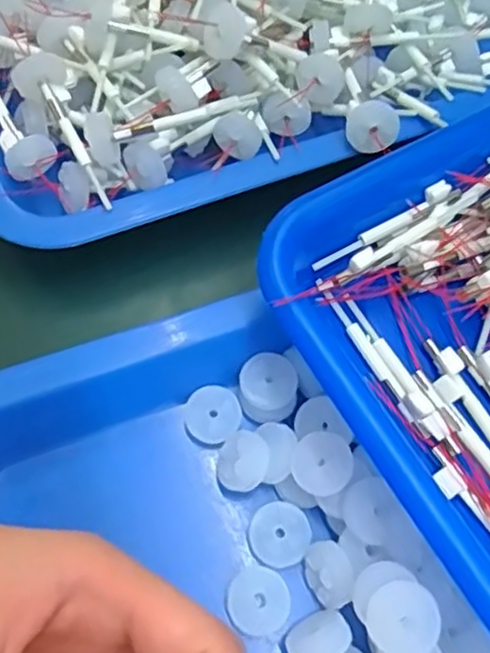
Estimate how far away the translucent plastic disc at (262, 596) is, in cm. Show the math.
Opposite edges: (257, 564), (257, 638)
Actual size ~ 2.5 cm
Apparent size = 638 - 564 = 74 px
Focal length ~ 690 px
Depth = focal length * actual size / apparent size = 690 * 2.5 / 74 = 23.3 cm
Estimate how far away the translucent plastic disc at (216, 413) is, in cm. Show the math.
Opposite edges: (212, 385), (212, 448)
Actual size ~ 2.3 cm
Apparent size = 448 - 385 = 63 px
Depth = focal length * actual size / apparent size = 690 * 2.3 / 63 = 25.2 cm
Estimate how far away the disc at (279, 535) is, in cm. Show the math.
Opposite edges: (279, 501), (279, 571)
Actual size ~ 2.4 cm
Apparent size = 571 - 501 = 70 px
Depth = focal length * actual size / apparent size = 690 * 2.4 / 70 = 23.7 cm
